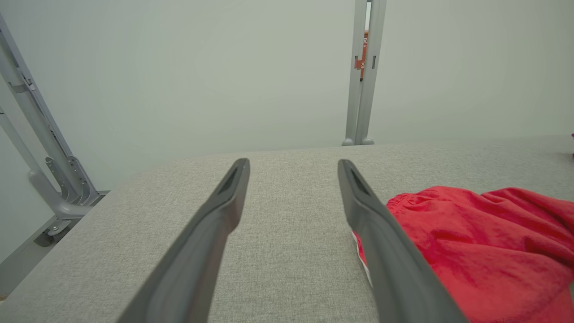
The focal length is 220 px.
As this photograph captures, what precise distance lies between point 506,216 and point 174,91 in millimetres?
759

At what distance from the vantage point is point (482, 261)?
0.169 meters

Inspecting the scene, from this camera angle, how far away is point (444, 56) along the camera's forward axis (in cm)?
61.5

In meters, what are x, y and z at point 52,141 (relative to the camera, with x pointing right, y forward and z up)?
(-0.811, 0.718, 0.045)

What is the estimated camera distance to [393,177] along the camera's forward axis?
1.063ft

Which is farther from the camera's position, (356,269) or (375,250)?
(356,269)

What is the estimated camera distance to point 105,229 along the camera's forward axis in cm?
28.3

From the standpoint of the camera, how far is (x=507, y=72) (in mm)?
637

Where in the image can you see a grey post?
(368, 87)

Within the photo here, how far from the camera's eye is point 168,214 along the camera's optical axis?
291mm

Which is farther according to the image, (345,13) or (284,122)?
(284,122)

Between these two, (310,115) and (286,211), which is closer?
(286,211)

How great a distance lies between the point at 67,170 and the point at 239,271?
966 mm

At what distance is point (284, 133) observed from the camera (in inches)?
28.83

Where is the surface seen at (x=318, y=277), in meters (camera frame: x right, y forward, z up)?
(0.030, 0.202, -0.114)

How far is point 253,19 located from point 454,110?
68.1 cm

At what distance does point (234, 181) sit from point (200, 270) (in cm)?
3.5

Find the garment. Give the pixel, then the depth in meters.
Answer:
[471, 233], 0.186 meters

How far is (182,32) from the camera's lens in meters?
0.580
